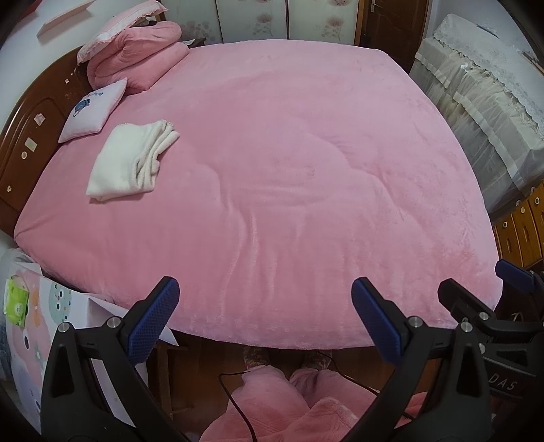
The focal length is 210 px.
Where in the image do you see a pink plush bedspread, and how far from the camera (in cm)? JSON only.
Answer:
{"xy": [289, 169], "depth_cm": 61.4}

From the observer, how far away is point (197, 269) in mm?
484

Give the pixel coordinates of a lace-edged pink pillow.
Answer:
[119,24]

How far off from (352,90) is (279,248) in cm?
90.9

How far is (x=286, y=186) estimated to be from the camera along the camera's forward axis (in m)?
0.586

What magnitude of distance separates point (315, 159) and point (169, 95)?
2.947 ft

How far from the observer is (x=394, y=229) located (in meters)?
0.509

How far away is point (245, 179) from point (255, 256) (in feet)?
0.766

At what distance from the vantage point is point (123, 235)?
0.531 metres

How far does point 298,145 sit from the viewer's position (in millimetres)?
665

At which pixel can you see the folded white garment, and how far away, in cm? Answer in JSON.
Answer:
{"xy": [127, 163], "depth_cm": 58.8}

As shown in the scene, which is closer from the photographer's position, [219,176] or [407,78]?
[219,176]

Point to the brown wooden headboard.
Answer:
(30, 135)

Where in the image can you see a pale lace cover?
[482,101]

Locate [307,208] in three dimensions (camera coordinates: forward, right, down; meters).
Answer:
(0.551, 0.105, -0.031)

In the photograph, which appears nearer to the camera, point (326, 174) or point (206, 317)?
point (206, 317)

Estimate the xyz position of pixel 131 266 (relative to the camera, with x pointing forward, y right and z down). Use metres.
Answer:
(0.487, -0.379, 0.128)

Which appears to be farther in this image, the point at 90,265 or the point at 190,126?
the point at 190,126

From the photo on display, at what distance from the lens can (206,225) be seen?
538 mm

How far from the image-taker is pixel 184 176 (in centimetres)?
62.3

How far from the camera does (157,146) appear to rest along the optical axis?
2.095 ft

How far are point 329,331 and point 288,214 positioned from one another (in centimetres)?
30.8

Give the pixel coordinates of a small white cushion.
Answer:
(93, 111)
